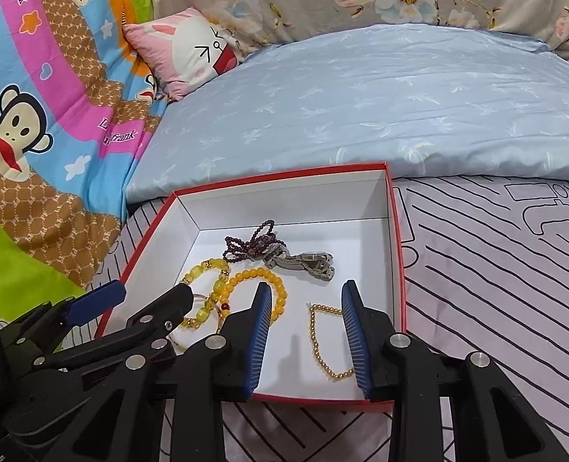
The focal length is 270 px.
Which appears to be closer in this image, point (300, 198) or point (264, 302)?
point (264, 302)

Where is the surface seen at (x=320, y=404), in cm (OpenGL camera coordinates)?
(1.5, -8.1, -10.8)

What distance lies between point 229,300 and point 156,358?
0.168 metres

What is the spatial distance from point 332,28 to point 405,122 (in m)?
0.771

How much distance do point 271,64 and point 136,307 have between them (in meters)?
0.767

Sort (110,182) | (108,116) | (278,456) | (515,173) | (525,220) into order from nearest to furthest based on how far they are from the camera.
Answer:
(278,456)
(525,220)
(515,173)
(110,182)
(108,116)

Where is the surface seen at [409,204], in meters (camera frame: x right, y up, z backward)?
(0.127, 0.027, -0.255)

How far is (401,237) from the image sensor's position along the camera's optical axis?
9.15 inches

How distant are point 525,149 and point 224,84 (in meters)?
0.741

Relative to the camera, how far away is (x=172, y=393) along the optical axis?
0.067 m

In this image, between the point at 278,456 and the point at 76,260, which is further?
the point at 76,260

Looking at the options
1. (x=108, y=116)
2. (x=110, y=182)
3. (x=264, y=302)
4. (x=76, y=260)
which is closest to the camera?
(x=264, y=302)

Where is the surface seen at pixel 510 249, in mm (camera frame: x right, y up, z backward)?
(200, -18, -180)

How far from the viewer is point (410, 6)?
0.623 meters

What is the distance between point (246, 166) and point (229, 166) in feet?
0.091

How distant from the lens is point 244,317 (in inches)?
3.84

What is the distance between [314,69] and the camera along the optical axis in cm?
56.5

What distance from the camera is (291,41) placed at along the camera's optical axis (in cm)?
85.6

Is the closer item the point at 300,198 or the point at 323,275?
the point at 323,275

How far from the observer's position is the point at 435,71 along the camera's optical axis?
1.366ft

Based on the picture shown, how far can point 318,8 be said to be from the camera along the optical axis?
2.359 feet

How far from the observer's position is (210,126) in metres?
0.467

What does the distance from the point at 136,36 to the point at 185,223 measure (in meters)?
0.777
